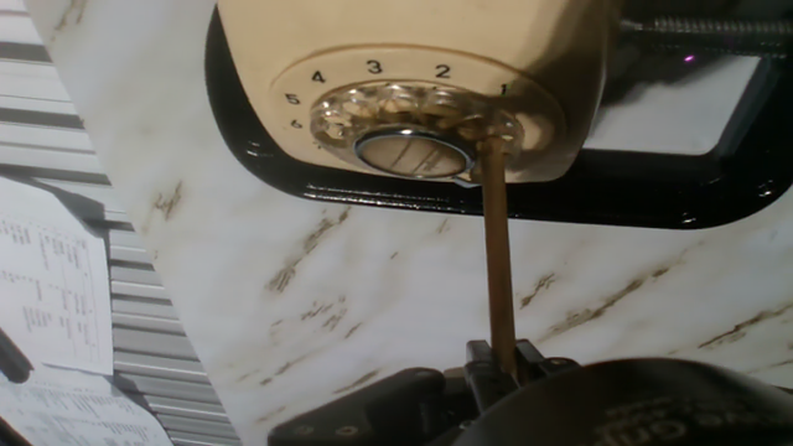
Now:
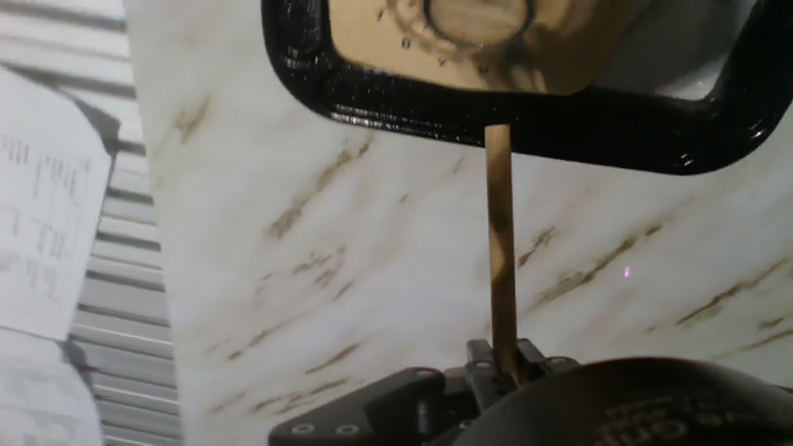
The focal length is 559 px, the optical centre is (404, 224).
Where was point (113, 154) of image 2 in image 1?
[103, 231]
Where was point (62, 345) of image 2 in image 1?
[110, 377]
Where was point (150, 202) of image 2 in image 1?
[151, 268]
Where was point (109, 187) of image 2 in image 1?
[110, 259]
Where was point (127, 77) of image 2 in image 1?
[95, 166]
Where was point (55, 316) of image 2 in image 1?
[97, 357]
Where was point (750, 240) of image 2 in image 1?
[772, 276]
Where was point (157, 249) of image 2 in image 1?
[170, 304]
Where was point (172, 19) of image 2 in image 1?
[125, 120]
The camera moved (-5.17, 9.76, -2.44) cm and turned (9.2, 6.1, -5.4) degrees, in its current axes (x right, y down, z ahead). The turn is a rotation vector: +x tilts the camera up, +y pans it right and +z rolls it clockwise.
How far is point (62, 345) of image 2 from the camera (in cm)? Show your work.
Same point in image 1: (110, 377)
Lens distortion: small
Corrected for the turn = (110, 377) rotated by (-9.2, -6.1, 5.4) degrees = (-11, 458)
Disparity in y = 458 − 345 = 113 px
Pixels from centre = 458 − 224 = 234 px
Depth = (focal length × move down − pixels from centre × move ahead) ÷ disparity = (559 × 9.76 − 234 × (-2.44)) ÷ 113 = (5455.84 − (-570.96)) ÷ 113 = 6026.8 ÷ 113 = 53.3 cm
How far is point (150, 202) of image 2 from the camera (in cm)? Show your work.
Same point in image 1: (151, 268)
Lens distortion: small
Corrected for the turn = (151, 268) rotated by (-9.2, -6.1, 5.4) degrees = (60, 336)
Disparity in y = 336 − 202 = 134 px
Pixels from centre = 336 − 224 = 112 px
Depth = (focal length × move down − pixels from centre × move ahead) ÷ disparity = (559 × 9.76 − 112 × (-2.44)) ÷ 134 = (5455.84 − (-273.28)) ÷ 134 = 5729.12 ÷ 134 = 42.8 cm
